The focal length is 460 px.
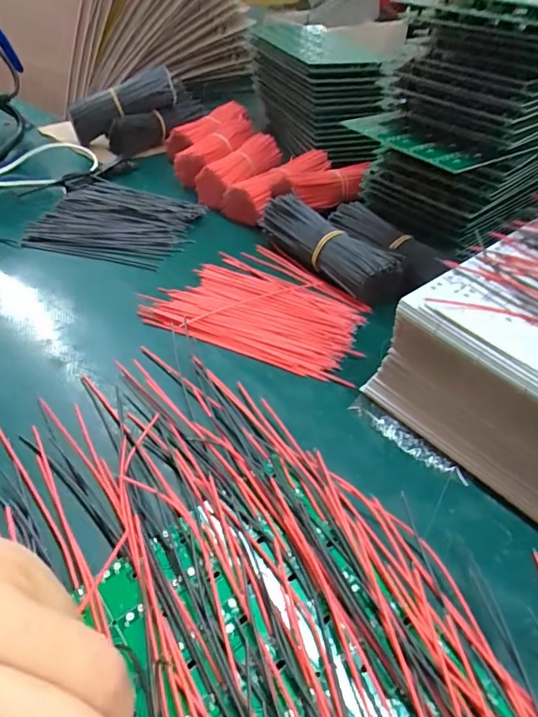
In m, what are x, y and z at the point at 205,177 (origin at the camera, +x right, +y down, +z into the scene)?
(-0.058, -0.166, 0.421)

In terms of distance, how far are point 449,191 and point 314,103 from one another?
0.688 ft

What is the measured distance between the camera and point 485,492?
0.750 feet

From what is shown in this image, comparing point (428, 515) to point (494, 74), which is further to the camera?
point (494, 74)

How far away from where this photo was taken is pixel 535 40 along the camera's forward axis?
250 millimetres

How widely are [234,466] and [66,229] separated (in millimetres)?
278

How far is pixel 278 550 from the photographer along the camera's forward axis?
0.196 meters

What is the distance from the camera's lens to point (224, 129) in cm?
49.7

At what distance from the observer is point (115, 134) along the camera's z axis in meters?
0.487

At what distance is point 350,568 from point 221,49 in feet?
2.614

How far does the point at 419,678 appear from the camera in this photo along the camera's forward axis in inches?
6.43

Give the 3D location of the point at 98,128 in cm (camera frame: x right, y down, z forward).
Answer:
(-19.3, -26.1, 51.9)

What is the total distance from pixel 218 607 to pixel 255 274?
9.33 inches

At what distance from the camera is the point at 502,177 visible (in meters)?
0.318

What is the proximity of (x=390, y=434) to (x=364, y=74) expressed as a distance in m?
0.368

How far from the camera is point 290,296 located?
32.9 centimetres

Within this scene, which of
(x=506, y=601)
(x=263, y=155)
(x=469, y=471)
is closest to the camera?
(x=506, y=601)

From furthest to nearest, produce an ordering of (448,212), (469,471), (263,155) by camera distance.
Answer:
1. (263,155)
2. (448,212)
3. (469,471)

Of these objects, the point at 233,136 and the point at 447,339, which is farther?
the point at 233,136

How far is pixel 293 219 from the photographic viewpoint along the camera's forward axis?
1.195ft

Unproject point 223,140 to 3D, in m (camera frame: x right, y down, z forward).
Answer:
(-0.047, -0.227, 0.478)

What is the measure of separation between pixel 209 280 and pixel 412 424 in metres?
0.180

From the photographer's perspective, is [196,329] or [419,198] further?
[419,198]
